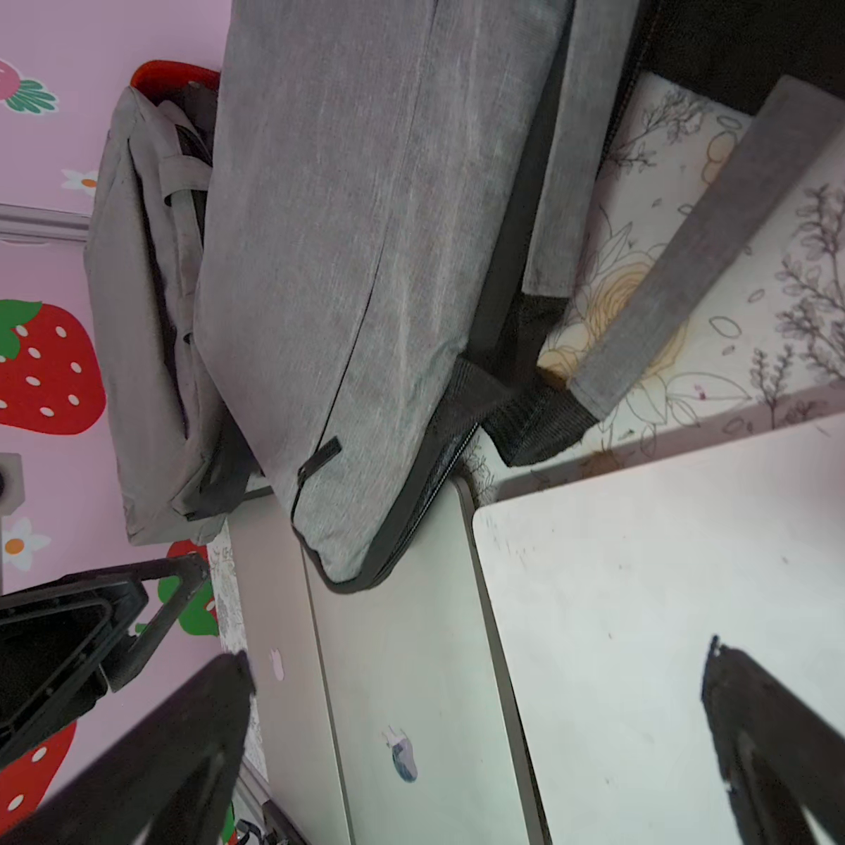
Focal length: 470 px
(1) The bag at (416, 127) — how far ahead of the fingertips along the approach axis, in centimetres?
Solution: Roughly 15.9 centimetres.
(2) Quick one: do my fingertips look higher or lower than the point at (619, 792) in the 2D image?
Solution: In the 2D image, the fingertips appear higher than the point at (619, 792).
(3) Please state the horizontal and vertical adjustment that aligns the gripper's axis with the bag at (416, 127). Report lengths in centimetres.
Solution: Go 2.6 centimetres to the left and 9.9 centimetres up.
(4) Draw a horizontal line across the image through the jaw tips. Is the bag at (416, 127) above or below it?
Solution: The bag at (416, 127) appears above the jaw tips in the image.
